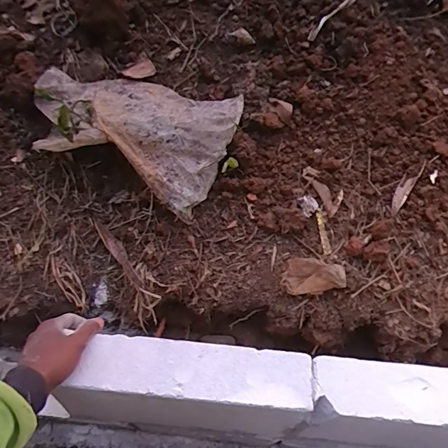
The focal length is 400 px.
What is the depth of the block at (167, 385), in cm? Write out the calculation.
Endpoints: (62, 383), (312, 408)
Physical span ~ 37.5 cm
Span in pixels = sqrt((312 - 62)**2 + (408 - 383)**2) = 251 px
Depth = focal length * physical span / span in pixels = 400 * 37.5 / 251 = 59.8 cm
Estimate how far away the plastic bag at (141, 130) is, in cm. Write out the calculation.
Endpoints: (34, 97), (237, 128)
Physical span ~ 37.6 cm
Span in pixels = sqrt((237 - 34)**2 + (128 - 97)**2) = 205 px
Depth = focal length * physical span / span in pixels = 400 * 37.6 / 205 = 73.4 cm
